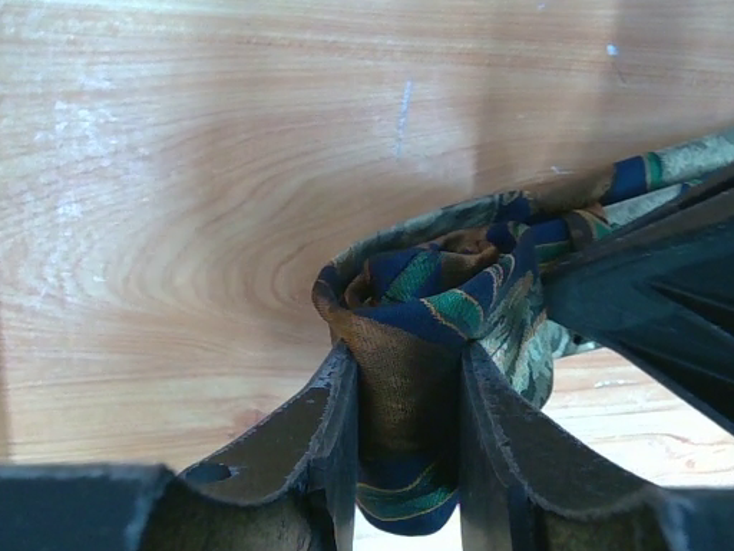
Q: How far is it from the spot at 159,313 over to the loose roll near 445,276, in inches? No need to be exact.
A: Roughly 3 in in a straight line.
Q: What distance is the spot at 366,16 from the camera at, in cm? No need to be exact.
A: Roughly 17 cm.
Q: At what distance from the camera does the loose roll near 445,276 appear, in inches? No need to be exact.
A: The depth is 5 in.
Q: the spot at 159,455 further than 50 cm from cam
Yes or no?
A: no
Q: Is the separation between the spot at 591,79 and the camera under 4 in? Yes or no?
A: no
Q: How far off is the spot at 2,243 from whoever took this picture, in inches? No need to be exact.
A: 7 in.
